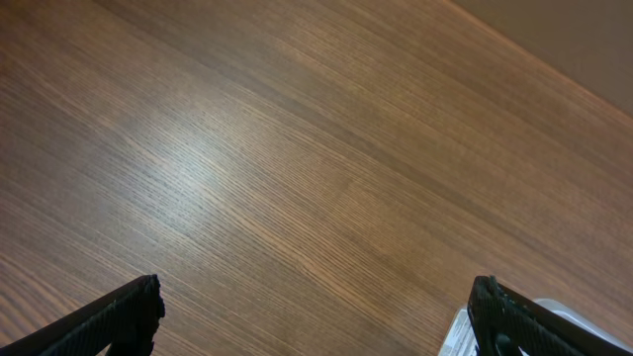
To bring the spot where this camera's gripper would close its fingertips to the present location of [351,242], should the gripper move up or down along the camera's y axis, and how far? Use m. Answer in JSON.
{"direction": "down", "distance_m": 0.027}

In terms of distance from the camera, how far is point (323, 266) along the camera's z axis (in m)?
0.292

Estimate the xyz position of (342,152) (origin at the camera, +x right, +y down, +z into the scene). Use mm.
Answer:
(26, -26, 328)

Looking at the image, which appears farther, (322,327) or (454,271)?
(454,271)

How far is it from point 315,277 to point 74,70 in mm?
305

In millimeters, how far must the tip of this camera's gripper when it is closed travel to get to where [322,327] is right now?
206

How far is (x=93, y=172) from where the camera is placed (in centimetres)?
28.5

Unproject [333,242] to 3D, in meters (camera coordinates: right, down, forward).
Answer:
(0.015, 0.060, 0.300)

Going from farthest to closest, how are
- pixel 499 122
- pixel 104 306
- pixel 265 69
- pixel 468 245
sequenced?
pixel 499 122
pixel 265 69
pixel 468 245
pixel 104 306

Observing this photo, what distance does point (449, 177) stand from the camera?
33.8 cm

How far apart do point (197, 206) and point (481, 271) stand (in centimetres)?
27.8

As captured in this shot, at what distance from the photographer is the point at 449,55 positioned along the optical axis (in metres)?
0.384

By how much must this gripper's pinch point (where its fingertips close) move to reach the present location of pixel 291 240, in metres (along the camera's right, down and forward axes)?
(-0.023, 0.023, 0.199)

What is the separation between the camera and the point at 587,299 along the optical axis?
321 mm

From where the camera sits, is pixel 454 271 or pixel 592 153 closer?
pixel 454 271

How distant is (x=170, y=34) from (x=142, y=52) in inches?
1.40

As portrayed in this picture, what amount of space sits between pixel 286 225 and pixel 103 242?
0.156 meters

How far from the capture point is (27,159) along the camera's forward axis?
0.918 feet

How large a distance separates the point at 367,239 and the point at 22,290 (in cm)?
28.7

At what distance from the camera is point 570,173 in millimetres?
362

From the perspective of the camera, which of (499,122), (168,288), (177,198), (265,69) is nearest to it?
(168,288)

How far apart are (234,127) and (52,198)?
0.167 meters

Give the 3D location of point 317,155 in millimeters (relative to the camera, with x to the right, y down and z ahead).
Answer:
(1, -23, 323)

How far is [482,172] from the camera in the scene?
0.346 meters

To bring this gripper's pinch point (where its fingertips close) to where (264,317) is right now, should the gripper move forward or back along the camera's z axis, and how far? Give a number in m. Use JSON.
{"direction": "forward", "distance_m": 0.177}

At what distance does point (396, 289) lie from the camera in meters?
0.296

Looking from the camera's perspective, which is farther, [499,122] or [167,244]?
[499,122]
